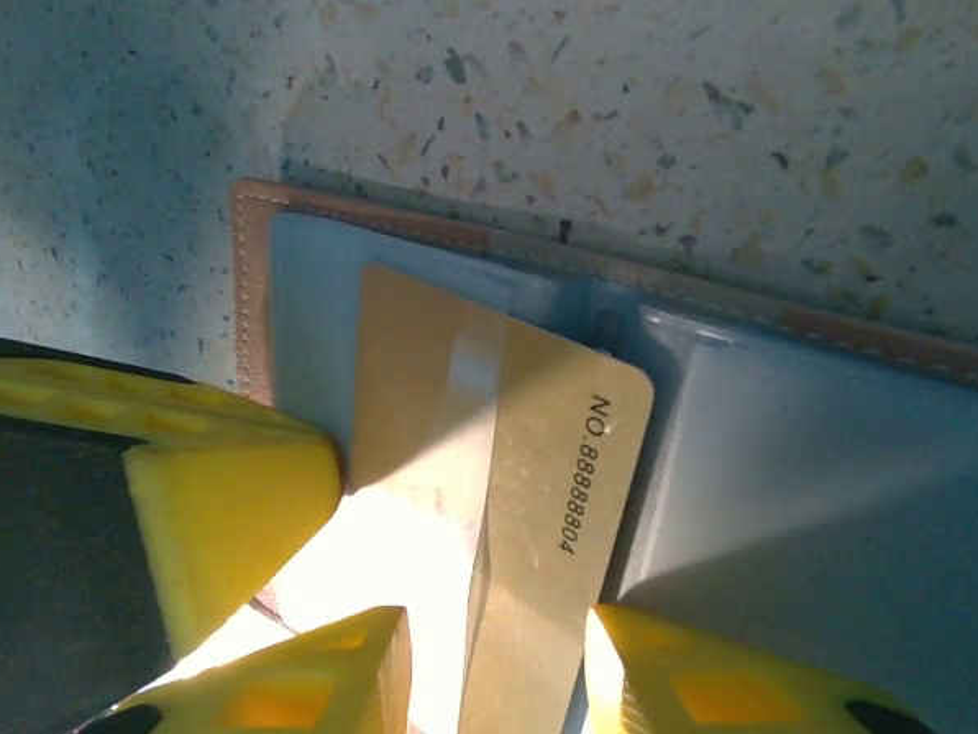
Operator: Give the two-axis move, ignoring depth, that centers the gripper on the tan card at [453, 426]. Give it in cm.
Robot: left by 1, up by 2
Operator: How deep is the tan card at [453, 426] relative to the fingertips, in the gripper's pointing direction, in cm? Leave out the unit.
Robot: 2
